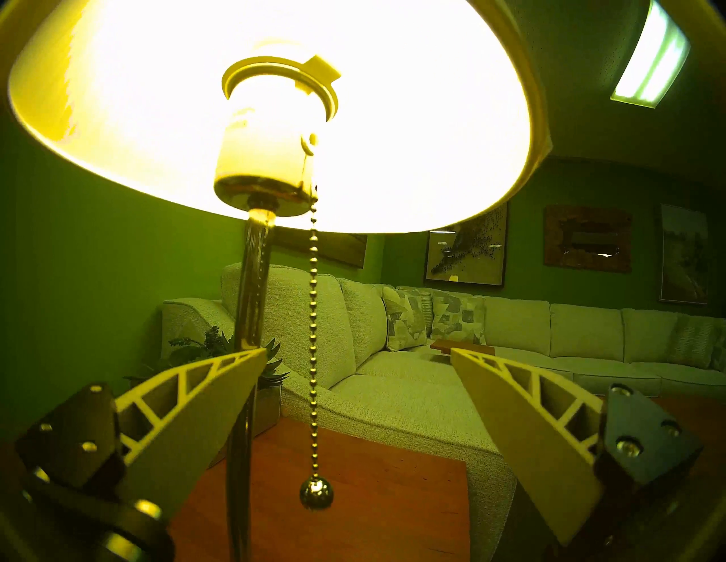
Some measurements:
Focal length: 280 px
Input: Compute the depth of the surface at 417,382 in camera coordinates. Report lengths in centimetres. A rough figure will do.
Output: 117 centimetres
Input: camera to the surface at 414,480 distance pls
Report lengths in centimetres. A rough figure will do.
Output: 39 centimetres
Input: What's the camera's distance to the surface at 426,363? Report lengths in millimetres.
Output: 1487 millimetres
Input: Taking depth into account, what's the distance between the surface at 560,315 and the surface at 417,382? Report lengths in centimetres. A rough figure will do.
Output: 180 centimetres
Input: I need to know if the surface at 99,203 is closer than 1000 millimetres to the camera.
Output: yes
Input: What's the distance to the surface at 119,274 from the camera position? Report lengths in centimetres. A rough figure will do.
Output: 65 centimetres
